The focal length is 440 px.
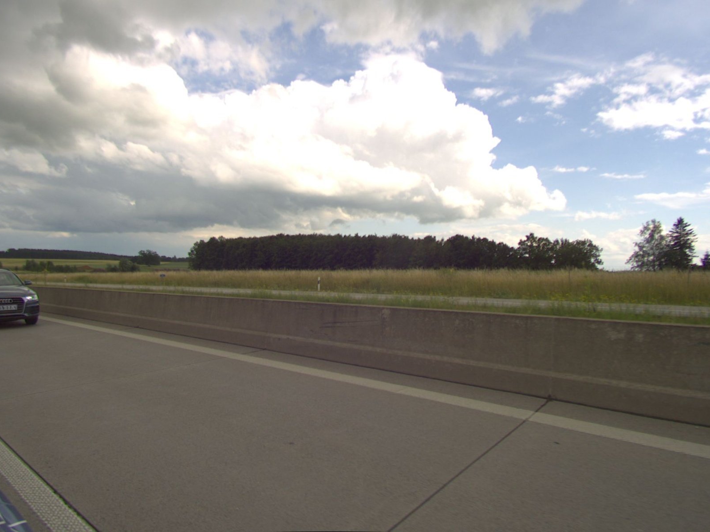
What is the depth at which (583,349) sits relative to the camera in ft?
16.2

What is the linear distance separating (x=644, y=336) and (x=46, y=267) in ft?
64.0

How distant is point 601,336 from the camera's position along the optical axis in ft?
16.1

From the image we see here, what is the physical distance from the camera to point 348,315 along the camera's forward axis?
7027 mm

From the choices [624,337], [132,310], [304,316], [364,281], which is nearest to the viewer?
[624,337]

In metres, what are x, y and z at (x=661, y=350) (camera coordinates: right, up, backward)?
(3.04, -0.82, -4.56)

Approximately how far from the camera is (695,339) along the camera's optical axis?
444cm

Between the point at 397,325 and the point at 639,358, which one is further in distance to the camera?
the point at 397,325

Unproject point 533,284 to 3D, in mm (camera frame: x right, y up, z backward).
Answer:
(10988, -1102, -28027)

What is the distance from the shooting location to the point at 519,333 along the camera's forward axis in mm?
5416

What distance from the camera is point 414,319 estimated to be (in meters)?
6.32

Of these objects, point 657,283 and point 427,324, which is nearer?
point 427,324

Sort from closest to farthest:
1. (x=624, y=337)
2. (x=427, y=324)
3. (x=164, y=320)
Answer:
(x=624, y=337)
(x=427, y=324)
(x=164, y=320)

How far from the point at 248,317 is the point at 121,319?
5392 millimetres

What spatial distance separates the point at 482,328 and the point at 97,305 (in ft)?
39.0

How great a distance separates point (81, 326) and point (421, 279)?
2468 centimetres

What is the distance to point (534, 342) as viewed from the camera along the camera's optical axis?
17.2 ft

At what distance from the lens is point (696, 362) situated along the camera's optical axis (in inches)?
172

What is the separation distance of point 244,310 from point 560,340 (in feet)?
18.8

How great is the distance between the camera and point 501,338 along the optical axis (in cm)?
552

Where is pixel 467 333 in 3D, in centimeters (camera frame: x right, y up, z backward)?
(144, -84, -578)

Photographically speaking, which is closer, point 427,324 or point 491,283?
point 427,324

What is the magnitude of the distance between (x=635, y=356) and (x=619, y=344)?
19cm
